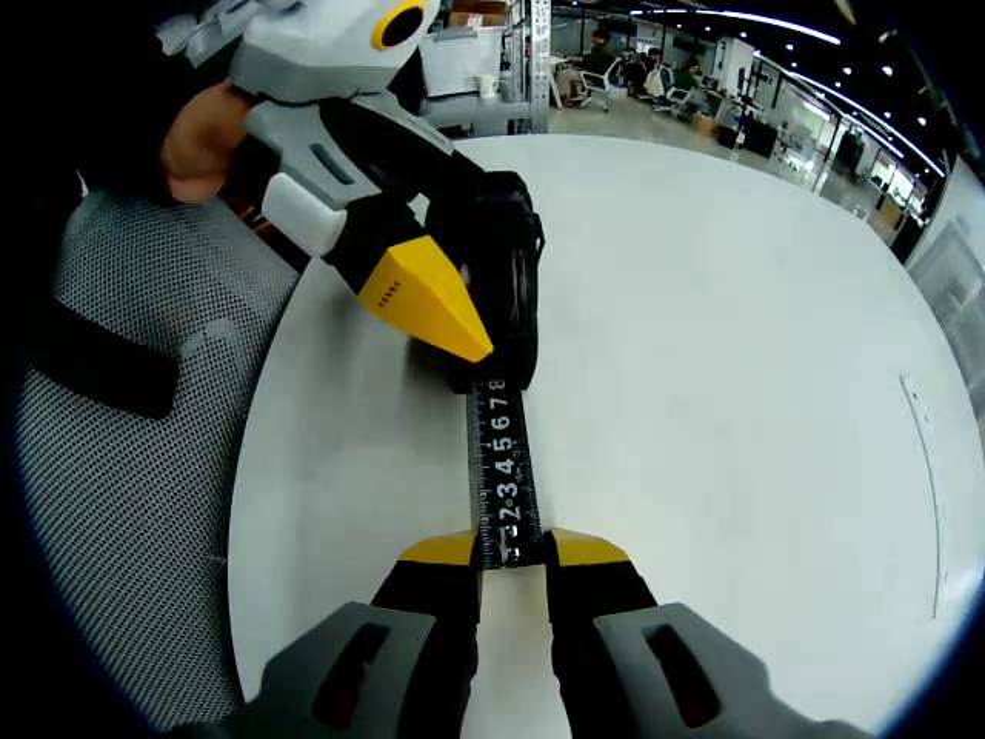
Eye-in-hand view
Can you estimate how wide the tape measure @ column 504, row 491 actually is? Looks like 2.2 cm.
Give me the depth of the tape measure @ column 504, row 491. Somewhere near 11.6 cm.
